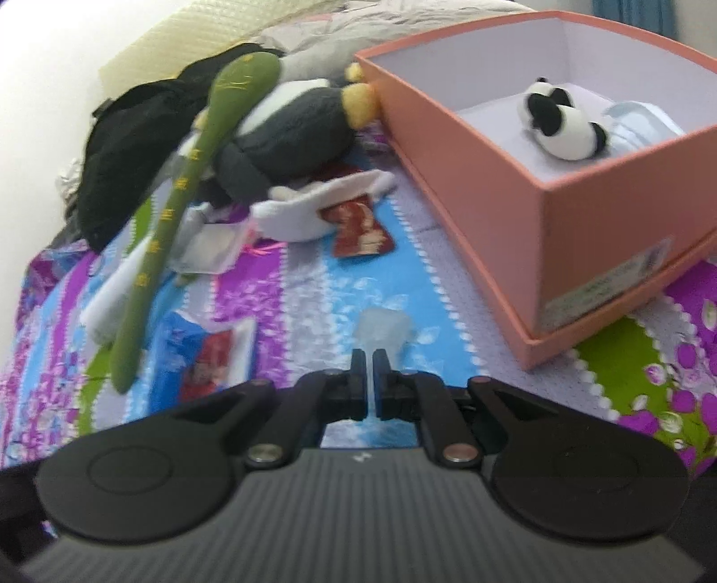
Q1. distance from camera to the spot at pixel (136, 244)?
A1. About 46.8 cm from the camera.

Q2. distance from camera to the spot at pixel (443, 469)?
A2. About 5.1 cm from the camera.

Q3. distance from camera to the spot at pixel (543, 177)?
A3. About 26.2 cm from the camera.

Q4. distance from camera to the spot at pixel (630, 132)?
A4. About 18.5 cm from the camera.

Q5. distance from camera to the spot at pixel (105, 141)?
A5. About 49.3 cm from the camera.

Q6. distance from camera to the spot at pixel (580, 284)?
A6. About 11.5 cm from the camera.

